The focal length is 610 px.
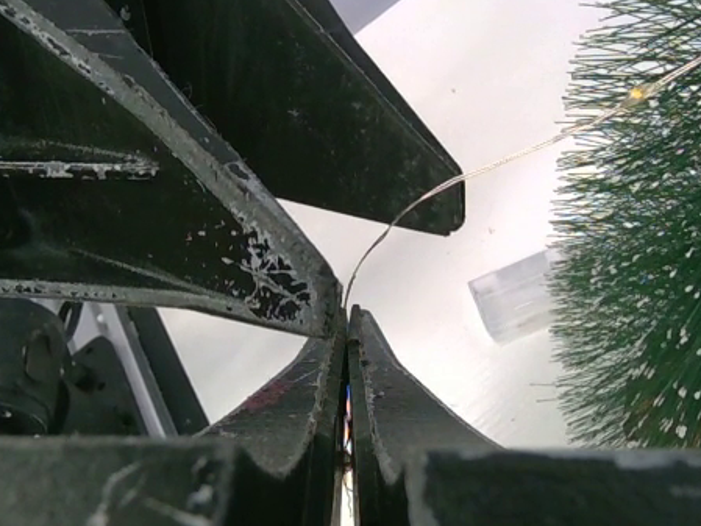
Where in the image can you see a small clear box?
(511, 295)

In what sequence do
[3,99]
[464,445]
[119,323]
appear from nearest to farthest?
[464,445], [3,99], [119,323]

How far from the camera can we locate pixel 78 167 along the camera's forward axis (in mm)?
104

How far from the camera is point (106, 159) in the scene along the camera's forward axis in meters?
0.102

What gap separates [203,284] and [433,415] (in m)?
0.042

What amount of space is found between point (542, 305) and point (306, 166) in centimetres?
24.3

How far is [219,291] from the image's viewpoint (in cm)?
9.8

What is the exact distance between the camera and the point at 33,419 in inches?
12.39

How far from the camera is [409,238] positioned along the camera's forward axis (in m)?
0.421

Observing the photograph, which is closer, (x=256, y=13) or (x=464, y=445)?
(x=464, y=445)

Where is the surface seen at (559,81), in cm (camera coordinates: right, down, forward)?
(15.7, -13.6, 44.9)

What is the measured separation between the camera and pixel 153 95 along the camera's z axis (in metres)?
0.091

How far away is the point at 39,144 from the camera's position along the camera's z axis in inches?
4.36

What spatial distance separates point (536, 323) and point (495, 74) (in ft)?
0.763

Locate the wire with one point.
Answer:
(491, 166)

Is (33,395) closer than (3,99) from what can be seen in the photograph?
No

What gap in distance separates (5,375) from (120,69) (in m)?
0.272

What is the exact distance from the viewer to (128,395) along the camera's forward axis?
0.438 m

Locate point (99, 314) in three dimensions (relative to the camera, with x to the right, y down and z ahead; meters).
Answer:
(-0.206, 0.042, 0.507)
